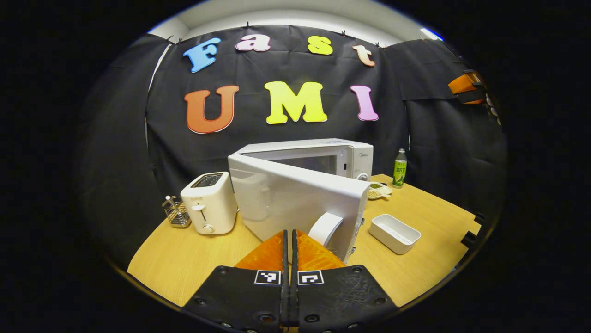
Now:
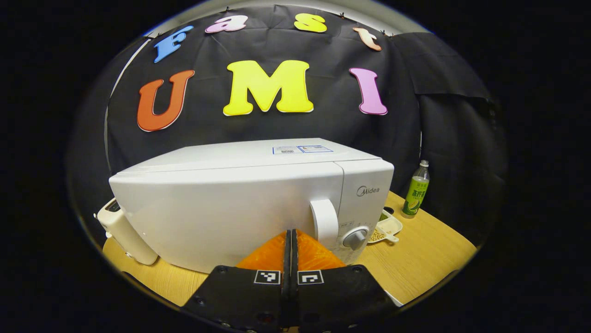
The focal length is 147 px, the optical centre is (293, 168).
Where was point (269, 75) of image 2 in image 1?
[296, 94]
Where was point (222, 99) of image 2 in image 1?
[264, 111]
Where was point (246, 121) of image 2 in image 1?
[282, 127]
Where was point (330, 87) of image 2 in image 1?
[337, 102]
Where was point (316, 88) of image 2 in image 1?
[328, 103]
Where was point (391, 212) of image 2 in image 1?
[385, 184]
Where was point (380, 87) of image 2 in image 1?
[374, 98]
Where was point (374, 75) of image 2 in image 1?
[368, 89]
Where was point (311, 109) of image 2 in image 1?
[325, 119]
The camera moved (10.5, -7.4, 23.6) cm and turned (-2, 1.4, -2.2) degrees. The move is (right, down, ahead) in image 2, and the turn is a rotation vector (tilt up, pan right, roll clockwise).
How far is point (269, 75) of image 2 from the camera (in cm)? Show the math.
Match in image 1: (296, 94)
Lens distortion: too large to triangulate
Depth ≈ 45.3 cm
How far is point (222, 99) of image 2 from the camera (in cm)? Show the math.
Match in image 1: (264, 111)
Lens distortion: too large to triangulate
Depth ≈ 43.2 cm
